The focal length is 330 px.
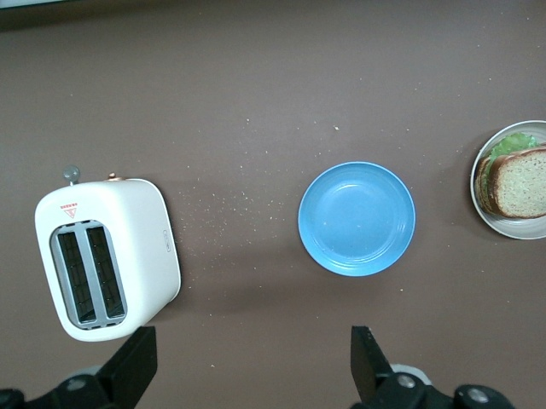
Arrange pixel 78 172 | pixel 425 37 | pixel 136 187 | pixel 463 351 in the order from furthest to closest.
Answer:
pixel 463 351
pixel 425 37
pixel 136 187
pixel 78 172

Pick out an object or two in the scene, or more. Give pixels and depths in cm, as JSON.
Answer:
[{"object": "toaster", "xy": [107, 260], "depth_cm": 47.7}]

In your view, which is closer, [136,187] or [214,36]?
[136,187]

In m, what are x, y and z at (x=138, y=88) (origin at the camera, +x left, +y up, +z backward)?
(0.242, 0.212, -0.579)

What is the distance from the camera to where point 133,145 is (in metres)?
0.589

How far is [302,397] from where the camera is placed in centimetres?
62.4

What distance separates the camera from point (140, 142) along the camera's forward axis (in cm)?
58.8

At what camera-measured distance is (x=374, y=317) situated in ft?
1.979

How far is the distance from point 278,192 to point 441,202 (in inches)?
11.32

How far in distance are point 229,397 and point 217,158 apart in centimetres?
45.3

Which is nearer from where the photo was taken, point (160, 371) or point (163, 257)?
point (163, 257)

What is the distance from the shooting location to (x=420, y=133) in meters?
0.569

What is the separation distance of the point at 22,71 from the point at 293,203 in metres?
0.536

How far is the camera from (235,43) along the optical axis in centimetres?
56.5

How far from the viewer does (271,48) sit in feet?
1.850

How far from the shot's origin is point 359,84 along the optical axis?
56.4 centimetres

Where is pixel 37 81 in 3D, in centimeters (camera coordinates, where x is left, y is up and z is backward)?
(42.6, 22.7, -58.5)

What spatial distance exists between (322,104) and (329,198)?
164mm
